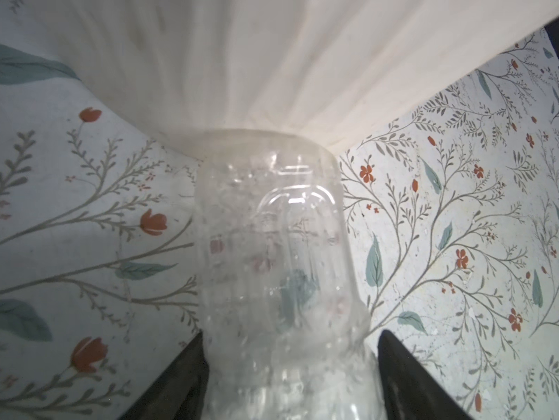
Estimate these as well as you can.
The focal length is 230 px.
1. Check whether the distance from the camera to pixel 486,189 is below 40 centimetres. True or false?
True.
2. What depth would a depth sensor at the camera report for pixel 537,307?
~20.4 centimetres.
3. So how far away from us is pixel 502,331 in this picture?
~18.2 centimetres.
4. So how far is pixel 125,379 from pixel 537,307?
~32.1 centimetres.
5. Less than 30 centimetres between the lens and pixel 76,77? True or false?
True.
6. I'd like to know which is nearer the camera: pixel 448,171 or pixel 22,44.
Pixel 22,44.
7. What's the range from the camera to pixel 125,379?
~10.0 centimetres.
